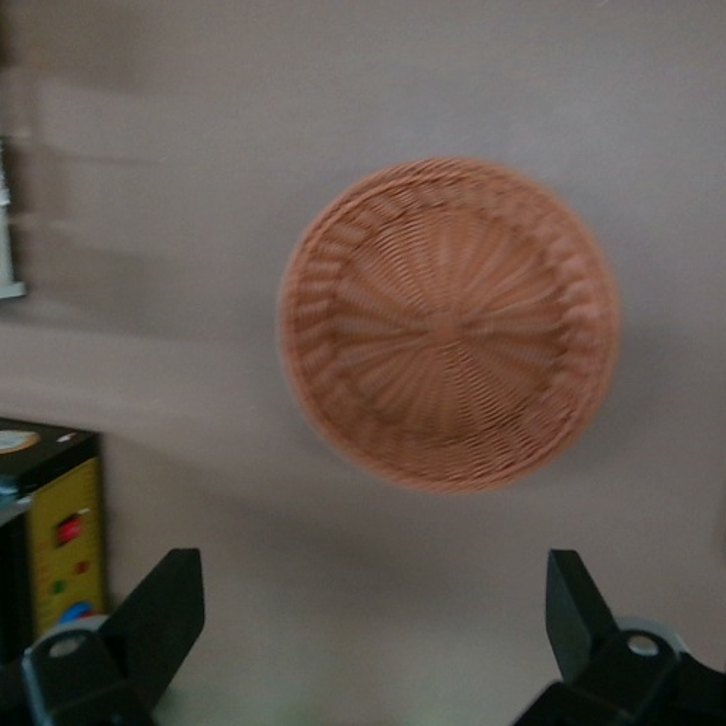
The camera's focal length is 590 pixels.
Not the length, the width: how wide is the basket?
(a) 291 millimetres
(b) 472 millimetres
(c) 179 millimetres
(d) 765 millimetres
a

Estimate how far from the lens the basket is.
(a) 550 millimetres
(b) 902 millimetres
a

